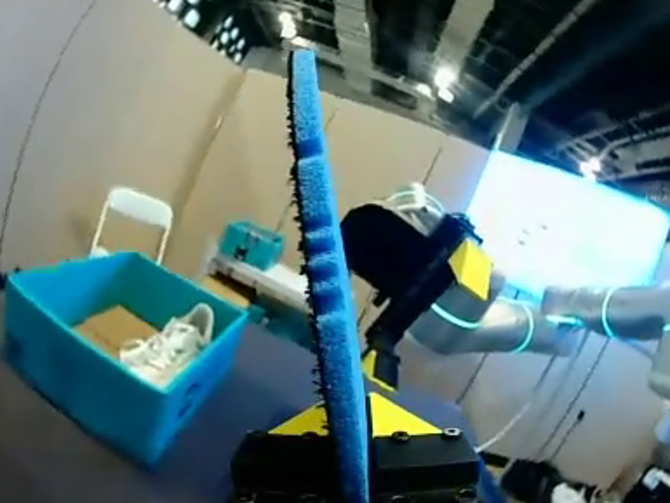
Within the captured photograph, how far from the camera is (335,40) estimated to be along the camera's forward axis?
20.043 feet

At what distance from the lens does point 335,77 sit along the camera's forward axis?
22.234ft

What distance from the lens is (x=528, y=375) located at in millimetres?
2017

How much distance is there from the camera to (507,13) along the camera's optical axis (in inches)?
147.69

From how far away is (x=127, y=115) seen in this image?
6.578 feet

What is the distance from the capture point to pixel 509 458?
2029 millimetres

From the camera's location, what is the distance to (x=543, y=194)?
62.36 inches

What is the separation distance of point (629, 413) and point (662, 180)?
5071 millimetres

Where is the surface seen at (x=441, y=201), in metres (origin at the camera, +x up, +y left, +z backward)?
(0.314, -0.655, -2.203)

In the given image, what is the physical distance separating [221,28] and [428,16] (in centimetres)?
372.1

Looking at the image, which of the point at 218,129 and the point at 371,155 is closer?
the point at 371,155

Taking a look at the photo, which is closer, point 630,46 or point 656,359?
point 656,359

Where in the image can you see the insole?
(321, 228)

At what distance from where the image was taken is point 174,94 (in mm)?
2275

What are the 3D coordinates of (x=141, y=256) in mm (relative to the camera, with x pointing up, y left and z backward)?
(-11, 422, -725)

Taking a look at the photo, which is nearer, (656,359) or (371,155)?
(656,359)

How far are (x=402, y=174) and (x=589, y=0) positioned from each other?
3.52m

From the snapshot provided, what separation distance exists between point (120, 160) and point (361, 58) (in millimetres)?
5487
